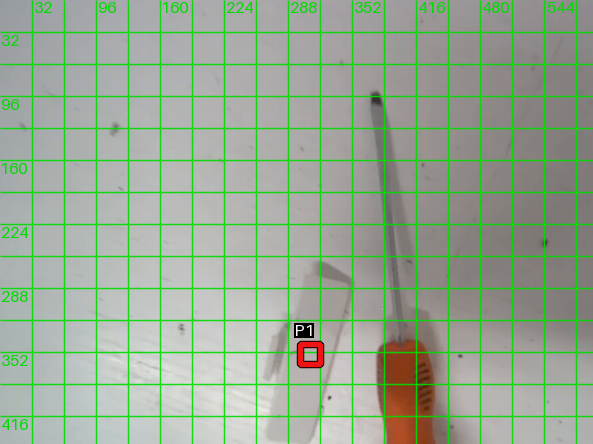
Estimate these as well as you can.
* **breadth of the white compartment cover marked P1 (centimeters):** 2.3
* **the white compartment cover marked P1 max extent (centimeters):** 6.4
